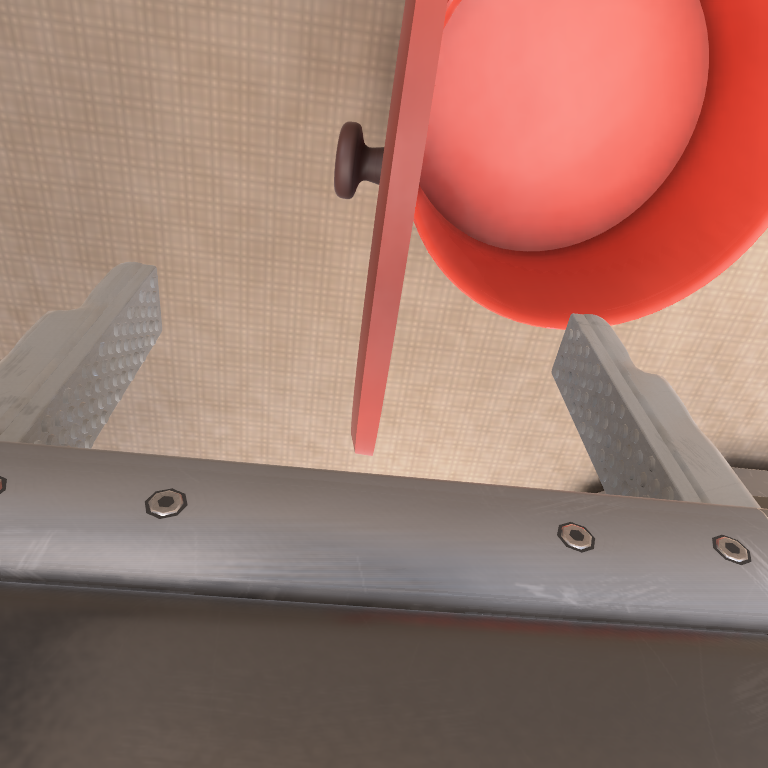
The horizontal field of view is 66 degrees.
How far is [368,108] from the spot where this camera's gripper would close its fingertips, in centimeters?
47.2

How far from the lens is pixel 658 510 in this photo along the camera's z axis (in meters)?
0.080

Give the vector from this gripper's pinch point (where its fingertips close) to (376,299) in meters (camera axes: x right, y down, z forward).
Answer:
(0.003, -0.008, 0.013)

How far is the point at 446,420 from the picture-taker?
0.779 metres

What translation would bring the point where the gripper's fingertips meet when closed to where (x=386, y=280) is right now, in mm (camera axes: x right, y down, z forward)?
(6, -13, 9)

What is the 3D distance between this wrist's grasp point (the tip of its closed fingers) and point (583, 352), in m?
0.058

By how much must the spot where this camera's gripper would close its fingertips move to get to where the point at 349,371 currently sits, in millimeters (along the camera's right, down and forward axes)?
(-38, 2, 570)

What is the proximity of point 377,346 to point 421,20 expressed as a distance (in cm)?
9.0

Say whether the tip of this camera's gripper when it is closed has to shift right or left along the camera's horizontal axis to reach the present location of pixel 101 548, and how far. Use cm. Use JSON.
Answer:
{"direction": "left", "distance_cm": 2.5}

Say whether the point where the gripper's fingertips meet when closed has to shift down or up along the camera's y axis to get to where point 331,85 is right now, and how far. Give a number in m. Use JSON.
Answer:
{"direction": "up", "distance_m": 0.264}

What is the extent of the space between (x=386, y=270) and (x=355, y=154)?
129 mm

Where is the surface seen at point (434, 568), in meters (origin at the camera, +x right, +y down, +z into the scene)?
(0.006, 0.021, 0.067)

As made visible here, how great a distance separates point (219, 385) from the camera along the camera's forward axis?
0.741 m

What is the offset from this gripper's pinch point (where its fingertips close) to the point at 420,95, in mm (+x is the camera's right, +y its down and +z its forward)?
(15, -58, -10)

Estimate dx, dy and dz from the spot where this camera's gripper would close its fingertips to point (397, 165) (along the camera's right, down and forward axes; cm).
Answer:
(0.9, -4.1, -0.5)

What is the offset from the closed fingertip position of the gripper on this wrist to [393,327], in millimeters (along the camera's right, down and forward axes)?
(8, 0, 19)

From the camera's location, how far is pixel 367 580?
2.54 inches

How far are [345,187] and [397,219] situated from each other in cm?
13.1

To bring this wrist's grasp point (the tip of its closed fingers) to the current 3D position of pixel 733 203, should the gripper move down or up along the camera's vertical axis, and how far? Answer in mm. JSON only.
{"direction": "up", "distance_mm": 135}

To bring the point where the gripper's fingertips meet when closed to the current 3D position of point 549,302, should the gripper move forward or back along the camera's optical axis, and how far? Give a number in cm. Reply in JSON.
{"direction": "forward", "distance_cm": 37.4}
